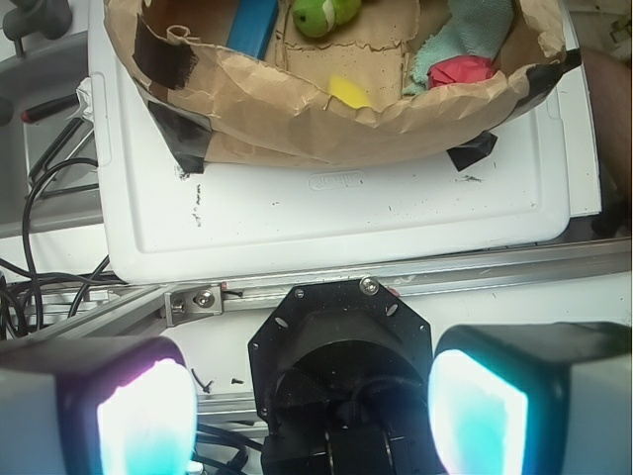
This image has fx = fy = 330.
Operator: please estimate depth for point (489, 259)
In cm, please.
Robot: 27.7 centimeters
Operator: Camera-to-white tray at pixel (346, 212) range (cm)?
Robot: 27.8 centimeters
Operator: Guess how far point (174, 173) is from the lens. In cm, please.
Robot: 27.9 centimeters
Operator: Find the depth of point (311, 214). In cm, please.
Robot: 27.8 centimeters
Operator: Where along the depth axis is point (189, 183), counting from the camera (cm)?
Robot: 27.9 centimeters
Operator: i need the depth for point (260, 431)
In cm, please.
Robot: 26.8 centimeters
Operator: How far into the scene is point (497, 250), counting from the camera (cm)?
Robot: 27.7 centimeters
